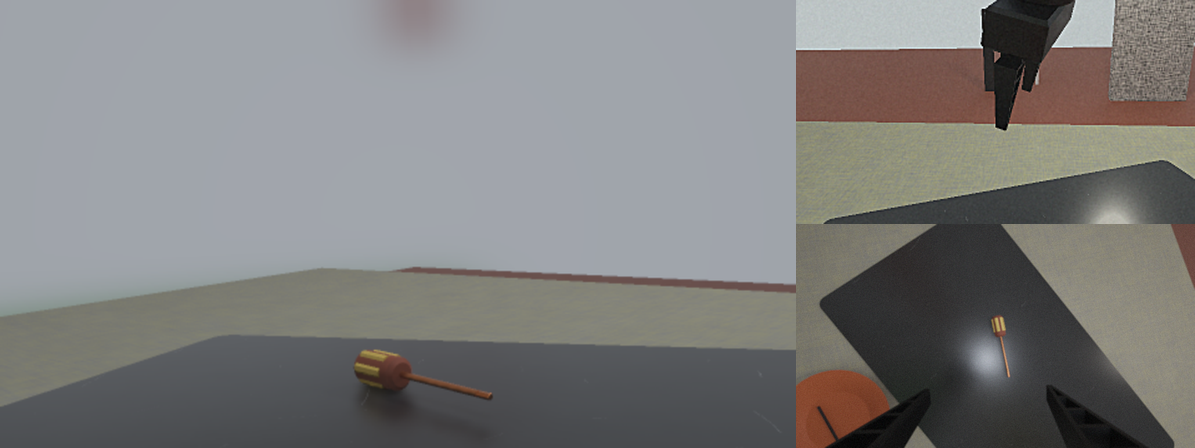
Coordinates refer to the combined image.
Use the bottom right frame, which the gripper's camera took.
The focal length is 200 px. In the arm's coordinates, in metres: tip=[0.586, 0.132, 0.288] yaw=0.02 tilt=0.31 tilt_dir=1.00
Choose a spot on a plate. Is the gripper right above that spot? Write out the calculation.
Plate: pixel (838, 405)
Spot straight below the gripper: (974, 368)
Offset right in the picture ≈ -0.235 m
Offset up in the picture ≈ -0.051 m
Picture right, in the arm's axes = (cos(yaw), sin(yaw)) = (cos(0.02), sin(0.02)) = (1.000, 0.020)
Picture up, in the arm's axes = (-sin(yaw), cos(yaw)) = (-0.020, 1.000)
Move = offset right × picture right + offset up × picture up = -0.235 × (1.000, 0.020) + (-0.051) × (-0.020, 1.000) = (-0.234, -0.056) m
New position = tip + move = (0.586, 0.132) + (-0.234, -0.056) = (0.352, 0.076) m
Length of the move = √((-0.234)² + (-0.056)²) = 0.241 m
Lined up (within 0.02 m)? 0.241 ≥ 0.02, so no
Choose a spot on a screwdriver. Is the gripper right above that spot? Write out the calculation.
Screwdriver: pixel (999, 333)
Spot straight below the gripper: (974, 368)
Offset right in the picture ≈ 0.047 m
Offset up in the picture ≈ 0.066 m
Picture right, in the arm's axes = (cos(yaw), sin(yaw)) = (cos(0.02), sin(0.02)) = (1.000, 0.020)
Picture up, in the arm's axes = (-sin(yaw), cos(yaw)) = (-0.020, 1.000)
Move = offset right × picture right + offset up × picture up = 0.047 × (1.000, 0.020) + 0.066 × (-0.020, 1.000) = (0.046, 0.067) m
New position = tip + move = (0.586, 0.132) + (0.046, 0.067) = (0.632, 0.199) m
Length of the move = √(0.046² + 0.067²) = 0.081 m
Lined up (within 0.02 m)? 0.081 ≥ 0.02, so no
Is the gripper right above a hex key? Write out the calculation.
Hex key: pixel (827, 423)
Spot straight below the gripper: (974, 368)
Offset right in the picture ≈ -0.249 m
Offset up in the picture ≈ -0.079 m
Picture right, in the arm's axes = (cos(yaw), sin(yaw)) = (cos(0.02), sin(0.02)) = (1.000, 0.020)
Picture up, in the arm's axes = (-sin(yaw), cos(yaw)) = (-0.020, 1.000)
Move = offset right × picture right + offset up × picture up = -0.249 × (1.000, 0.020) + (-0.079) × (-0.020, 1.000) = (-0.247, -0.084) m
New position = tip + move = (0.586, 0.132) + (-0.247, -0.084) = (0.339, 0.048) m
Length of the move = √((-0.247)² + (-0.084)²) = 0.261 m
Lined up (within 0.02 m)? 0.261 ≥ 0.02, so no
